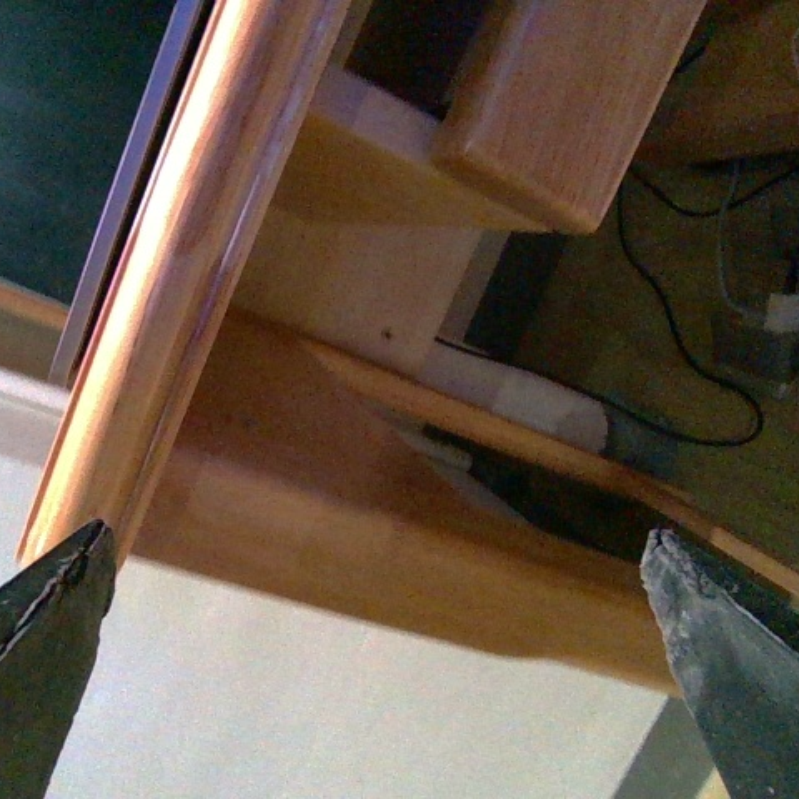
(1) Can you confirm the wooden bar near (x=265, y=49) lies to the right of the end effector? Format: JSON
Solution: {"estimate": false}
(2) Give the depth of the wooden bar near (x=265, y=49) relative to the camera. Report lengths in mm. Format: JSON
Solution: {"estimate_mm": 141}
